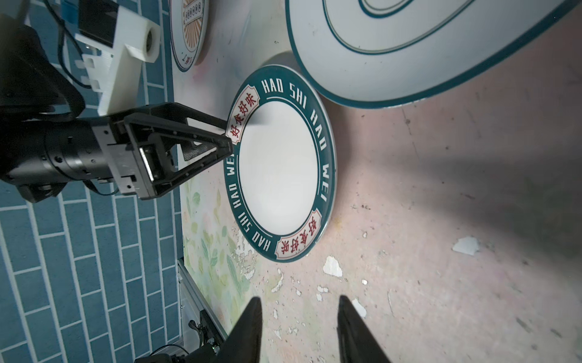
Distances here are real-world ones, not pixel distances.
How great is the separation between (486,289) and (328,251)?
0.104 meters

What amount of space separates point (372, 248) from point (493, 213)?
7.2cm

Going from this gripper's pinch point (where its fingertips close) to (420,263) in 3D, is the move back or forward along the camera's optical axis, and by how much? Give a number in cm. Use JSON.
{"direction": "forward", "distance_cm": 3.5}

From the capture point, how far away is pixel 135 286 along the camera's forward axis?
55.1cm

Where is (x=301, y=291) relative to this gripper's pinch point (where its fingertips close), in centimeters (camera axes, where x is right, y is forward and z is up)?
(0.8, 12.2, -5.3)

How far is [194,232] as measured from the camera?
18.44 inches

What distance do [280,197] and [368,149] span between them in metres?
0.102

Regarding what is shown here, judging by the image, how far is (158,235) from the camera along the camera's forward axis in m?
0.564

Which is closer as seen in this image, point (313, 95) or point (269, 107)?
point (313, 95)

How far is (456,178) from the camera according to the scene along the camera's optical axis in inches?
4.45

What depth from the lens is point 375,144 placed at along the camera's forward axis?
14.4cm

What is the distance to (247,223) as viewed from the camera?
0.256 m

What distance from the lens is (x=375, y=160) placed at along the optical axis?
5.71 inches

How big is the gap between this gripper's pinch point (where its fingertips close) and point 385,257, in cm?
8.4

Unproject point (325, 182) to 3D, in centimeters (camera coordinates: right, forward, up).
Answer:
(2.4, 15.0, 0.3)

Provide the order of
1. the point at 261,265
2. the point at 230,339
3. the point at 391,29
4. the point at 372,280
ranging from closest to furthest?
1. the point at 230,339
2. the point at 391,29
3. the point at 372,280
4. the point at 261,265

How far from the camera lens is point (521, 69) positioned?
9.2 cm

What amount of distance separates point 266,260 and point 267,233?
1.94 inches

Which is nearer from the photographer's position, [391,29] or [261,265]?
[391,29]

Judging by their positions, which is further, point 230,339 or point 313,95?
point 313,95

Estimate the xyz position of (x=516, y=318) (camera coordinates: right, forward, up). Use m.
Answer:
(0.111, 0.101, -0.061)

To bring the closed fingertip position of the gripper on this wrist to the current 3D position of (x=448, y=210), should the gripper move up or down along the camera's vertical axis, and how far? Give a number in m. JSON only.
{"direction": "up", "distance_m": 0.038}

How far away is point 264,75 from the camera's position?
0.194 metres

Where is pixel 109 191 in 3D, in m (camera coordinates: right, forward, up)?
(-0.430, 0.477, -0.009)

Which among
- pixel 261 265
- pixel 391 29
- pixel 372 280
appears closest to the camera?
pixel 391 29

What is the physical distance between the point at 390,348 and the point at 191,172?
0.727 feet

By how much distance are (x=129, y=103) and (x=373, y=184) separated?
22.5cm
